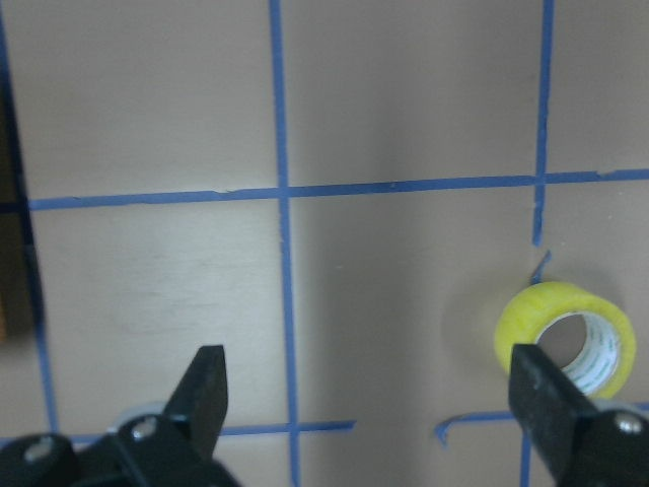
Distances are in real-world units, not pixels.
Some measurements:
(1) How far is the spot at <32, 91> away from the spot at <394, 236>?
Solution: 13.6 inches.
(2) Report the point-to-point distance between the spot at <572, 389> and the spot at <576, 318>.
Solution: 15.8 inches.
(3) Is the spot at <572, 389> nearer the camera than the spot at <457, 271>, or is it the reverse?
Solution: The spot at <572, 389>.
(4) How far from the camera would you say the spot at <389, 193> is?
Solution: 17.2 inches.
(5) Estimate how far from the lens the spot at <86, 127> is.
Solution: 16.5 inches.
